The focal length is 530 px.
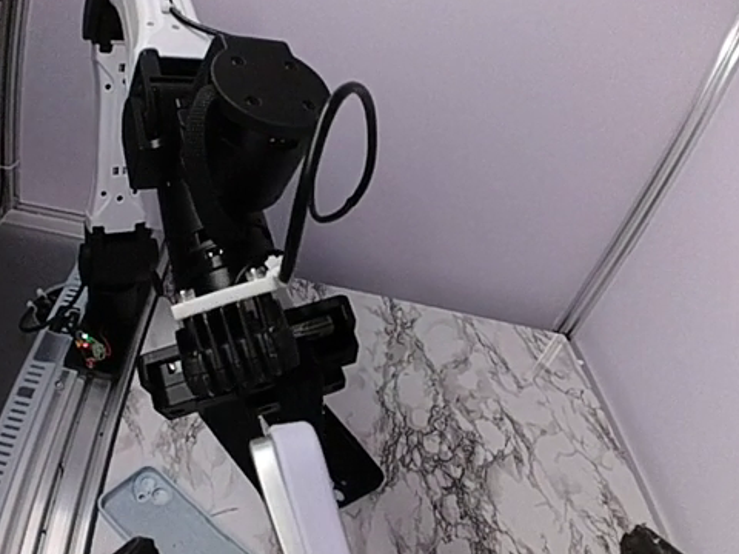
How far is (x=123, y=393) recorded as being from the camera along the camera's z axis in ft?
1.766

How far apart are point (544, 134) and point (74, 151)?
0.718m

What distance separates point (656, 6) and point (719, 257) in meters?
0.402

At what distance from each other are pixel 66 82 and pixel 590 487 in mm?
927

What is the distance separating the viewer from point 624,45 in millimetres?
706

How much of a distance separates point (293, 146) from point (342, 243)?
63.7 centimetres

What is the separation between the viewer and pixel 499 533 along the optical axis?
1.789 feet

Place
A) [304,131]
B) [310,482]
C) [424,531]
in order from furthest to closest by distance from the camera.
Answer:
1. [424,531]
2. [304,131]
3. [310,482]

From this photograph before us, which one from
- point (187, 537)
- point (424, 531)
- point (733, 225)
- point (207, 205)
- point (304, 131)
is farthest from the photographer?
point (733, 225)

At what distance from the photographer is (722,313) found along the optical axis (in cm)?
65.3

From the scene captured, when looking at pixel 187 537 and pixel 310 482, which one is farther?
pixel 187 537

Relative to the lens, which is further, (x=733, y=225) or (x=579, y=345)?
(x=579, y=345)

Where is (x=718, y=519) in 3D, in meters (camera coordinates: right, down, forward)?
(0.470, 0.322, 0.555)

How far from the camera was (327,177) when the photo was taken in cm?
79.3

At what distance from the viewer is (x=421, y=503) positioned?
0.548 metres

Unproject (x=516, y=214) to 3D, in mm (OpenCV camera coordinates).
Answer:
(245, -105, 862)

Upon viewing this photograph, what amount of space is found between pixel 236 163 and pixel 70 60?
59.9 cm

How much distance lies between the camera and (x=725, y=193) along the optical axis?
69.0cm

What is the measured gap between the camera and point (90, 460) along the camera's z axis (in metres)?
0.455

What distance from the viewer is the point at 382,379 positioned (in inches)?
27.44

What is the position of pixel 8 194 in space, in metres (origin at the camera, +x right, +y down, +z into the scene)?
(-0.563, -0.135, 0.693)

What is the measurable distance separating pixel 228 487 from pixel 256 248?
0.339 m

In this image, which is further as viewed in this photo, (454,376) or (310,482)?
(454,376)
